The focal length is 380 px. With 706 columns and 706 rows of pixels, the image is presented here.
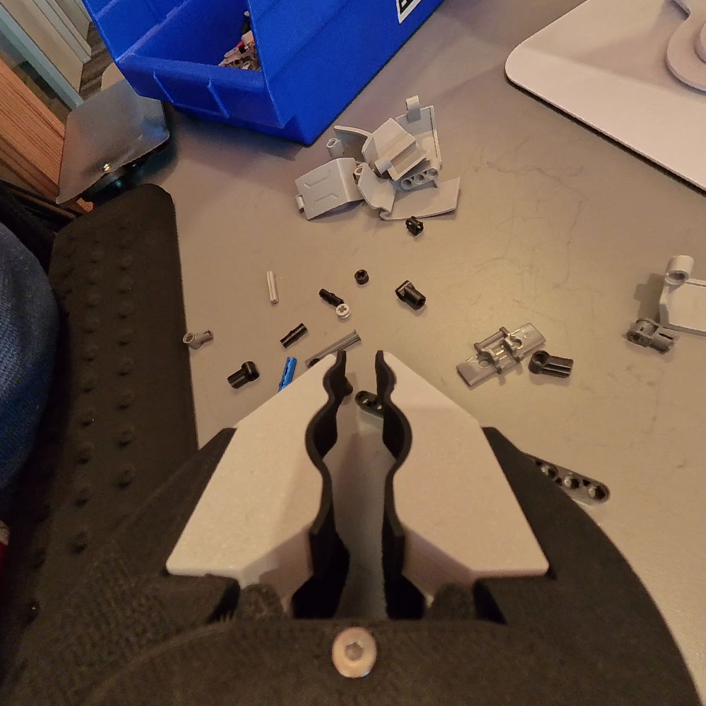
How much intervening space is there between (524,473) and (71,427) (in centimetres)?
22.4

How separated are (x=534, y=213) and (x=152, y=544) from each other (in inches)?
8.56

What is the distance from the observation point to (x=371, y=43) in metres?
0.299

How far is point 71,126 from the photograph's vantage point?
42.2 centimetres

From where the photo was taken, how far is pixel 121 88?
1.418 feet

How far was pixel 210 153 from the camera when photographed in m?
0.339

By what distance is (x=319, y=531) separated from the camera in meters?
0.068

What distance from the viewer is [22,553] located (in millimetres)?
170

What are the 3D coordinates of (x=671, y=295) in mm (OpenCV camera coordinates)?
(123, -21, 146)

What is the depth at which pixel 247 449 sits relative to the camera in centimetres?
8.6

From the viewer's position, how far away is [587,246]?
0.183 m

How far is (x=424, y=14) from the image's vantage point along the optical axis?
327 mm

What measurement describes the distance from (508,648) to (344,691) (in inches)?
0.87

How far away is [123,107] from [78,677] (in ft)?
1.594

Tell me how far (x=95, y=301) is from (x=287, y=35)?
0.653ft

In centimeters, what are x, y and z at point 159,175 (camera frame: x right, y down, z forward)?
(-16.6, -14.9, 34.8)

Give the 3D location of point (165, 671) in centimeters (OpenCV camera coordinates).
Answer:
(-2.3, 4.0, 4.4)

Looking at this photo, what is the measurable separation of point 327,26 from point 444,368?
0.237 metres
